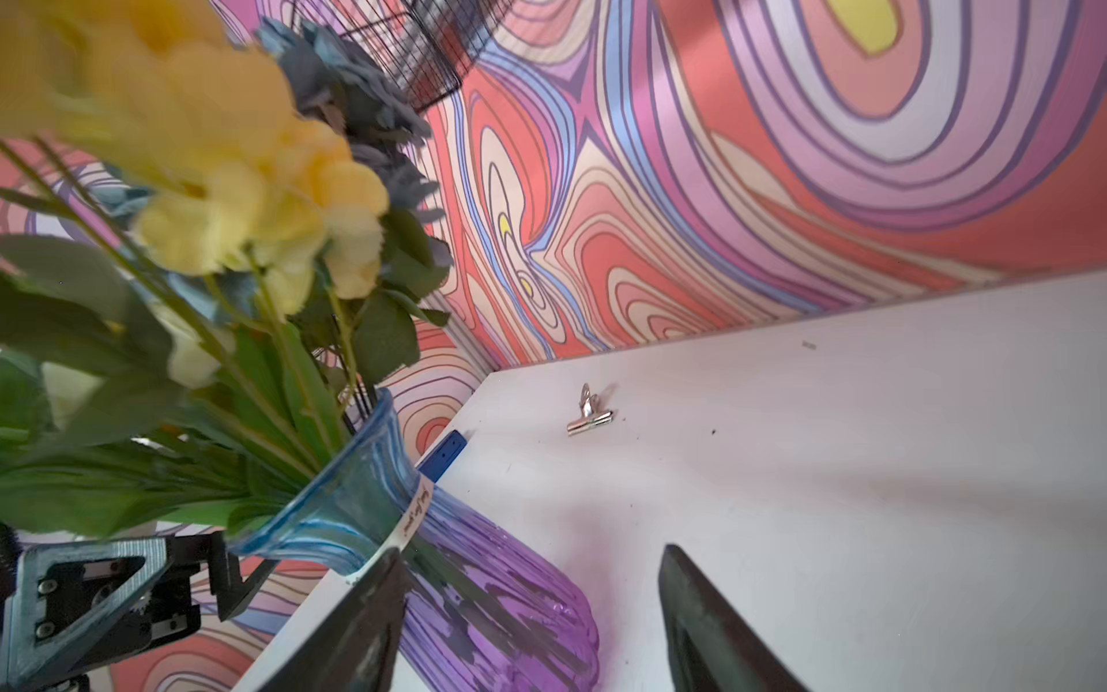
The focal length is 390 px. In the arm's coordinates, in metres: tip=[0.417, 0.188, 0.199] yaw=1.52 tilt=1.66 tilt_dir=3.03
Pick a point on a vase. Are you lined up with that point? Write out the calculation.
Vase: at (497, 621)
Where the gripper would land, going straight down: below the picture
Offset right in the picture ~ -0.088 m
Offset up in the picture ~ 0.079 m
Picture right, in the arm's axes = (cos(yaw), sin(yaw)) = (cos(1.52), sin(1.52)) = (0.051, 0.999)
Picture up, in the arm's axes = (-sin(yaw), cos(yaw)) = (-0.999, 0.051)
Move = offset right * picture right + offset up * picture up = -0.088 * (0.051, 0.999) + 0.079 * (-0.999, 0.051) = (-0.083, -0.084) m
Goal = tip + move = (0.417, 0.188) + (-0.083, -0.084) = (0.334, 0.104) m
Distance to move = sqrt((-0.083)**2 + (-0.084)**2) = 0.118 m
Lined up (within 0.02 m)? 0.118 >= 0.02, so no
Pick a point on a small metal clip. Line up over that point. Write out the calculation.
Small metal clip: at (594, 416)
Where the gripper would land, going straight down: below the picture
Offset right in the picture ~ -0.032 m
Offset up in the picture ~ 0.343 m
Picture right, in the arm's axes = (cos(yaw), sin(yaw)) = (cos(1.52), sin(1.52)) = (0.051, 0.999)
Picture up, in the arm's axes = (-sin(yaw), cos(yaw)) = (-0.999, 0.051)
Move = offset right * picture right + offset up * picture up = -0.032 * (0.051, 0.999) + 0.343 * (-0.999, 0.051) = (-0.344, -0.014) m
Goal = tip + move = (0.417, 0.188) + (-0.344, -0.014) = (0.073, 0.174) m
Distance to move = sqrt((-0.344)**2 + (-0.014)**2) = 0.344 m
Lined up before the move (within 0.02 m)? 0.344 >= 0.02, so no
